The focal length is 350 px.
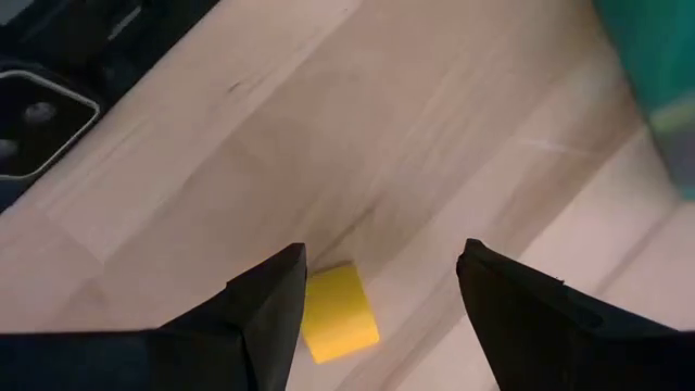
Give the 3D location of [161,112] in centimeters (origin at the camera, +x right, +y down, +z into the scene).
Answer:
(-8.4, -3.8, 15.9)

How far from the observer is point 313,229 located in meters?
0.168

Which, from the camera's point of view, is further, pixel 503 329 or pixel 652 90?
pixel 652 90

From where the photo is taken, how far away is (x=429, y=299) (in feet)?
0.576

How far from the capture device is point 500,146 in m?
0.177

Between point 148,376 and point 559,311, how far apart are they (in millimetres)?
67

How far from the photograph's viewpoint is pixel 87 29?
0.440 ft

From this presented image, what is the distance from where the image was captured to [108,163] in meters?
0.156

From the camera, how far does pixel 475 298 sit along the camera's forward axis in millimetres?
92

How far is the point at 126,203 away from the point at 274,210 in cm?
6.6

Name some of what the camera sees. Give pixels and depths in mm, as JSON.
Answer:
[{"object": "yellow block", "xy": [339, 311], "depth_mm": 154}, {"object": "worktop", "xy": [436, 141], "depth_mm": 174}]

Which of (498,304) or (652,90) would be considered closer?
(498,304)

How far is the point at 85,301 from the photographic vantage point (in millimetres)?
159

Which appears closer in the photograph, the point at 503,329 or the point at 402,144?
the point at 503,329

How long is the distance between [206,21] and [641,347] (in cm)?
18.3

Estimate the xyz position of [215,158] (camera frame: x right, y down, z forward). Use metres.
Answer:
(-0.061, -0.018, 0.162)

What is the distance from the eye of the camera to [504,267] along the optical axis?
87mm

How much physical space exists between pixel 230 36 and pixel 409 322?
0.161 meters
